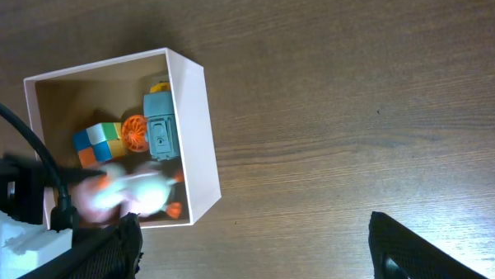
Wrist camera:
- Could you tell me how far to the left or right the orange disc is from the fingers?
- 15.9 cm left
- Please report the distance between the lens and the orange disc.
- 36.7 cm
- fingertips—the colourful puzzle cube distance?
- 32.1 cm
